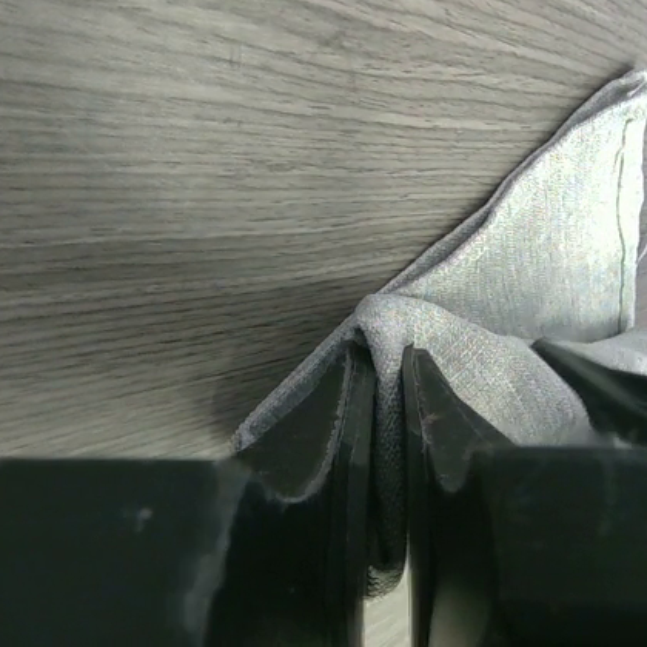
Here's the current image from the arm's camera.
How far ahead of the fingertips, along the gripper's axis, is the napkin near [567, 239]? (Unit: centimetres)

That'd be 6.6 cm.

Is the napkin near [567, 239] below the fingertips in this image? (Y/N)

N.

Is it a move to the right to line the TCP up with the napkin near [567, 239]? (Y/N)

Y

